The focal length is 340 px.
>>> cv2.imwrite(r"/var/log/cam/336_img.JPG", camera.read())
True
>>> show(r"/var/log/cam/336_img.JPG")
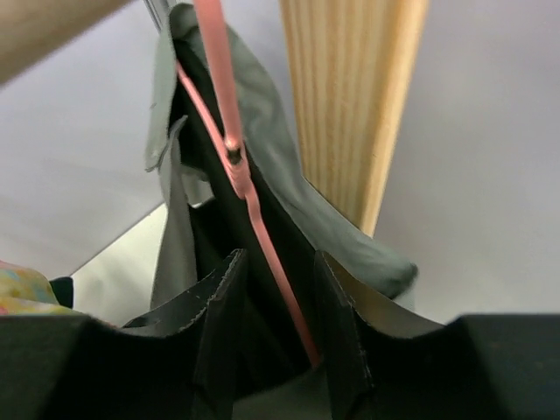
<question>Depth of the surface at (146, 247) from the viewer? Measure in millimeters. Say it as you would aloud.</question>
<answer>Six hundred fifty-three millimetres.</answer>
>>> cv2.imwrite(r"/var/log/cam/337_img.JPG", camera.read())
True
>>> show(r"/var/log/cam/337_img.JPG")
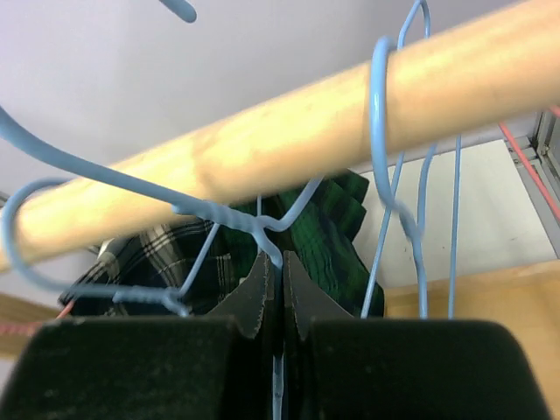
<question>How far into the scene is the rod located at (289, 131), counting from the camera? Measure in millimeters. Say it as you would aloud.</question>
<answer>Ninety-eight millimetres.</answer>
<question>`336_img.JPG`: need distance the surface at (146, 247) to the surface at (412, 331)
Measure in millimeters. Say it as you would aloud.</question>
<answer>Six hundred fifty-four millimetres.</answer>
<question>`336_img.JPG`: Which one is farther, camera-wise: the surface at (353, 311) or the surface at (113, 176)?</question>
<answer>The surface at (113, 176).</answer>
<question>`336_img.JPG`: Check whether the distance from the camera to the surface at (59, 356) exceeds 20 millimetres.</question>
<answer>Yes.</answer>
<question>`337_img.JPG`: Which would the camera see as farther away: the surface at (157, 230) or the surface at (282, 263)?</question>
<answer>The surface at (157, 230).</answer>
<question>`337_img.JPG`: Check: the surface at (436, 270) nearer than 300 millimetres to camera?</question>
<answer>No.</answer>
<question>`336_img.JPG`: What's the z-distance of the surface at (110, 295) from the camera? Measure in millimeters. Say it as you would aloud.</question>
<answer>Six hundred fifteen millimetres.</answer>
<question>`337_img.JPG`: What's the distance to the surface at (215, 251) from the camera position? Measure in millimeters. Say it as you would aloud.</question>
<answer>Four hundred five millimetres.</answer>
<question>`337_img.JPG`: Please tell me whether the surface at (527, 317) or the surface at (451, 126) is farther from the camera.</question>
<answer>The surface at (527, 317).</answer>
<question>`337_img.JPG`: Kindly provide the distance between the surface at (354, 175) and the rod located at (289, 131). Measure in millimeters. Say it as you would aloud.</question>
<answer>Five hundred twenty-one millimetres.</answer>
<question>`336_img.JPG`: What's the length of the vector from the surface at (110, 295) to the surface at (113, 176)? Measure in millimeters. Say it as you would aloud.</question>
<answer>Two hundred fifteen millimetres.</answer>
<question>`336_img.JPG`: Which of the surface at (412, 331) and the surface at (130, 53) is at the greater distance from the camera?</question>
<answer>The surface at (130, 53).</answer>
